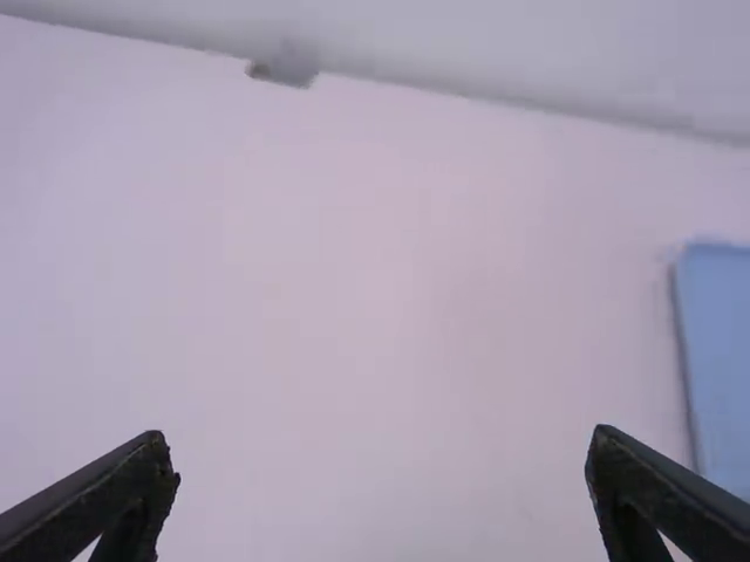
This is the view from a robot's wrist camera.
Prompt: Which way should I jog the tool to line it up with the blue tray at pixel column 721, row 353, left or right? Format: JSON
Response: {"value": "right"}

